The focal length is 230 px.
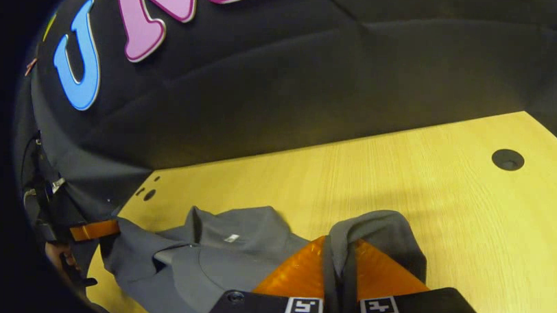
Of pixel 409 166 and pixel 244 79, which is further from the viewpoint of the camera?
pixel 244 79

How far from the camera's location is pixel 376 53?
9.18 inches

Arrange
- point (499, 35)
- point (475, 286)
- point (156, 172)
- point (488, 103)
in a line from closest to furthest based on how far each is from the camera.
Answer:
point (475, 286)
point (499, 35)
point (488, 103)
point (156, 172)

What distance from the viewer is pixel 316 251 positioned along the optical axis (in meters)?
0.127

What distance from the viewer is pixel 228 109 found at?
0.373 metres

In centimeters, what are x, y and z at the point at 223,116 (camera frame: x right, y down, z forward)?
(-10.2, -8.1, 38.8)

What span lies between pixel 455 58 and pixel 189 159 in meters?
0.611

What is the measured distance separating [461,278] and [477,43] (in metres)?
0.333

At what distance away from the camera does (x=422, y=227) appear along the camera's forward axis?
0.632ft

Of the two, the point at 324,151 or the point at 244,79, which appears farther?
the point at 324,151

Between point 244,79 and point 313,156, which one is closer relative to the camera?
point 244,79

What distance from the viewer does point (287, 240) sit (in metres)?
0.264

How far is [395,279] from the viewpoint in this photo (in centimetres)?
8.0

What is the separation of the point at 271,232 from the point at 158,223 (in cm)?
33.4

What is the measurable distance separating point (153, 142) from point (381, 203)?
0.535 m

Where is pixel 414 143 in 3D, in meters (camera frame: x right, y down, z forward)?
(0.218, -0.022, 0.305)

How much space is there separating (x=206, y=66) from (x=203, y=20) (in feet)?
0.275

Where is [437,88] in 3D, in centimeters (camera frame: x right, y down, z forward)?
(22.9, -11.6, 24.6)

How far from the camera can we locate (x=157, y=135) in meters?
0.483

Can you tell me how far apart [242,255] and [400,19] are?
0.380 m

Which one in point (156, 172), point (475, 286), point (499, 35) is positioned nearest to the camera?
point (475, 286)

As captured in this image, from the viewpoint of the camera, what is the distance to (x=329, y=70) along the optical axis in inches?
10.73

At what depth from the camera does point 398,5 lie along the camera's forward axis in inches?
6.70
